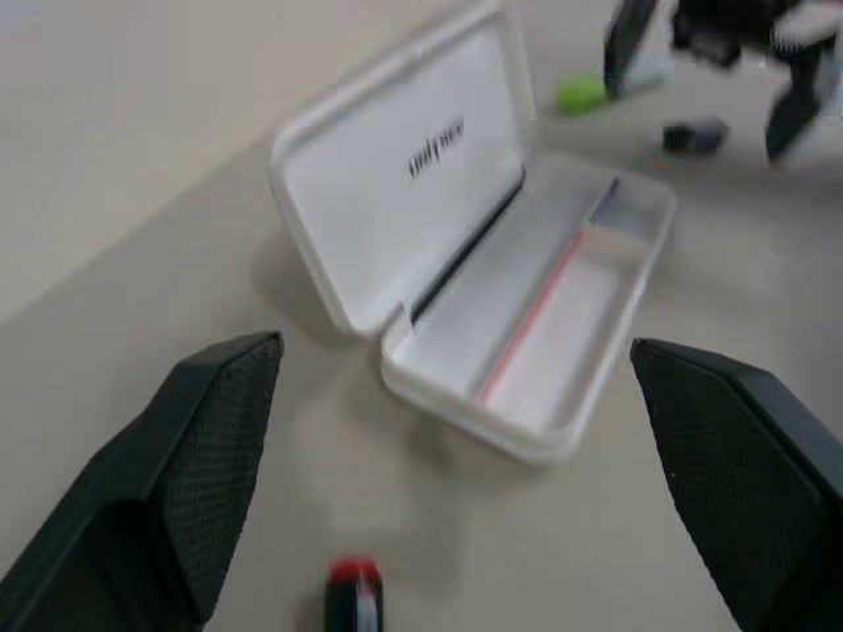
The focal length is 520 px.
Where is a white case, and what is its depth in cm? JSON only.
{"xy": [498, 290], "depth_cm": 26.3}
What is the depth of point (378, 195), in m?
0.219
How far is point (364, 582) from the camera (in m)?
0.158
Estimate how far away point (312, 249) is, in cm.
18.9
